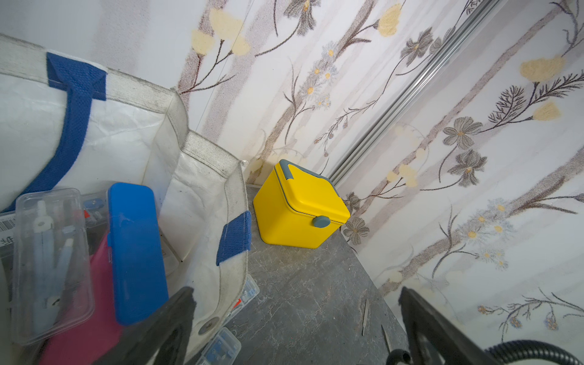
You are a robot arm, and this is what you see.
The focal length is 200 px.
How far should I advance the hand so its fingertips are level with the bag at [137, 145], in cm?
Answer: Still 18.5 cm.
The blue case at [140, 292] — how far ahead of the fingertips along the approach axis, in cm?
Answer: The blue case at [140, 292] is 8.1 cm ahead.
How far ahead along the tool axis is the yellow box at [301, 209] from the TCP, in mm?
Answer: It's 308 mm.
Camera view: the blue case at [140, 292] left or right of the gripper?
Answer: For the blue case at [140, 292], it's left.
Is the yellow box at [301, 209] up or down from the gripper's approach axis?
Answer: It's down in the gripper's frame.
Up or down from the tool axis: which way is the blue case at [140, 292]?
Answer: Shift down.
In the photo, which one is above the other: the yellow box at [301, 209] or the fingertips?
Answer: In the photo, the yellow box at [301, 209] is above the fingertips.
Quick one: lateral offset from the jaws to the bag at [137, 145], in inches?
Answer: Roughly 7.9 in left.
